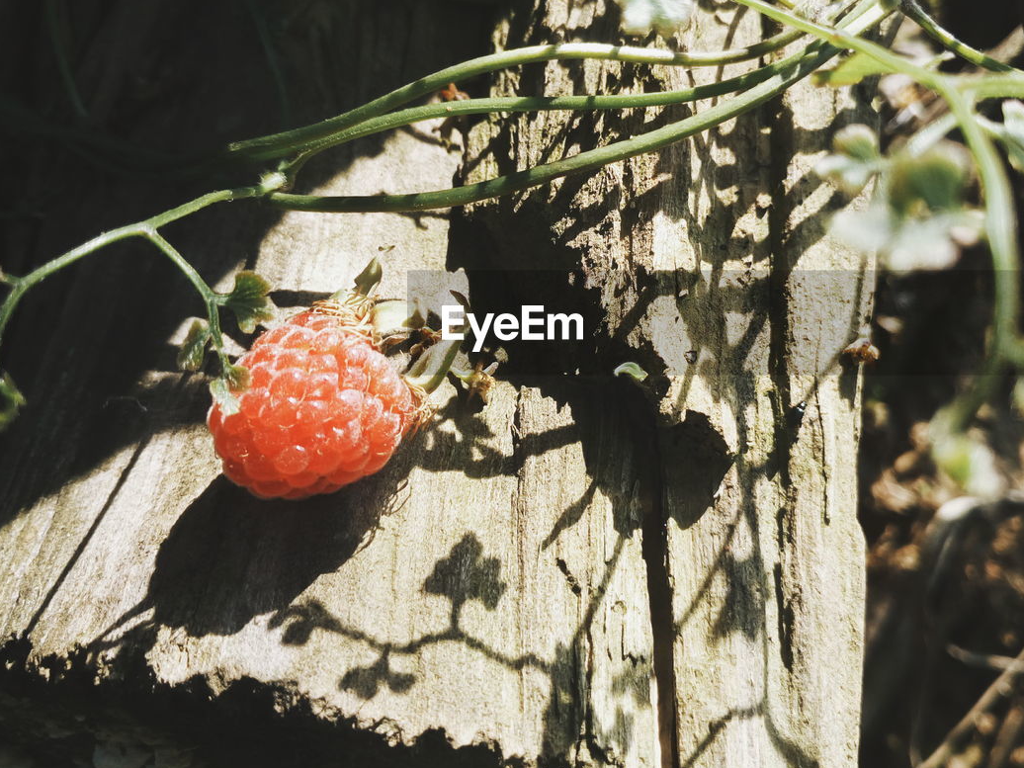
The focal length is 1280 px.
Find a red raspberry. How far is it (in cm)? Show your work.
Location: (312, 411)
Edges: (224, 471), (385, 361)
Span in the image = sqrt((385 - 224)^2 + (471 - 361)^2) = 195 px
Real span: about 1.7 cm
Distance from the camera = focal length * real span / span in the image = 1280 * 1.7 / 195 = 11.2 cm
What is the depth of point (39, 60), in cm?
14.6
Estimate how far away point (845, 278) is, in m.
0.123
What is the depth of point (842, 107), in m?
0.128
